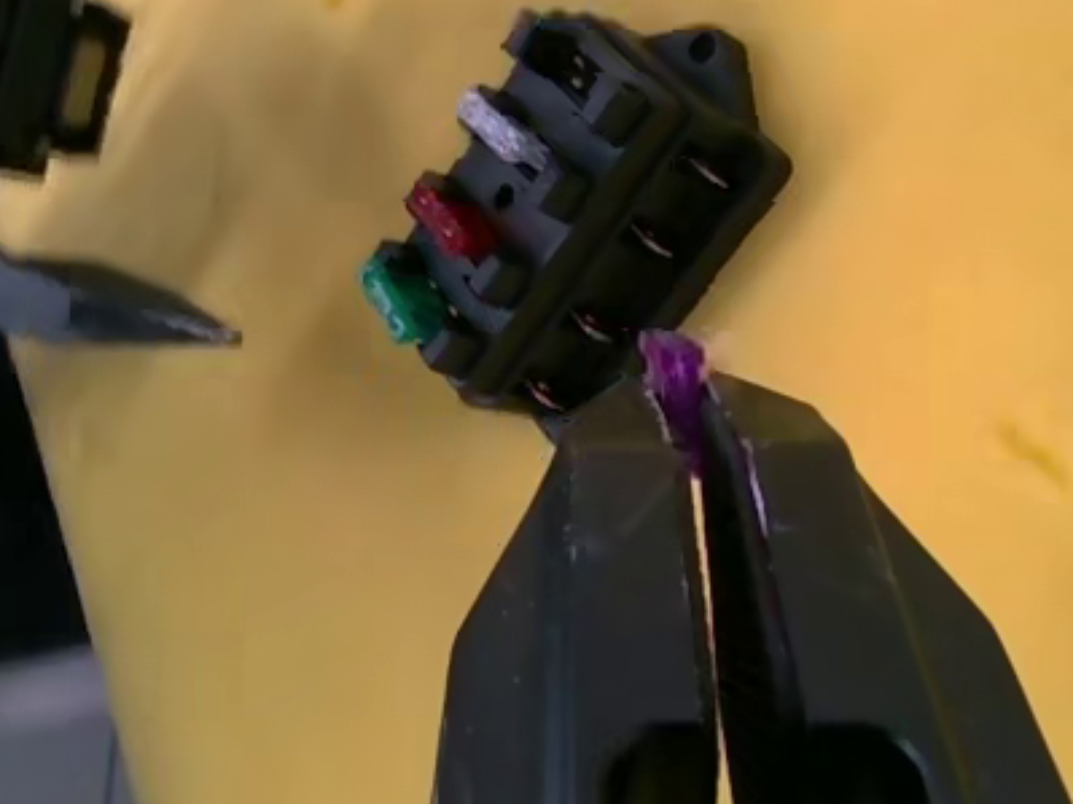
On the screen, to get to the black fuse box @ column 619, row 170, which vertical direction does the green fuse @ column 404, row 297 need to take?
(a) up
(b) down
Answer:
a
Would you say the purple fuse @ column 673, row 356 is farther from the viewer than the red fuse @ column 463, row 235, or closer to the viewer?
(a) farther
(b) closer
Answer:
b
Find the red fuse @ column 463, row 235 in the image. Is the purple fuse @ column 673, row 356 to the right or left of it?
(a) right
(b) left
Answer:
a
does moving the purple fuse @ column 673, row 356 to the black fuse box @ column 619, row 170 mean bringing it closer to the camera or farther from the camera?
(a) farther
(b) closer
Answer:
a
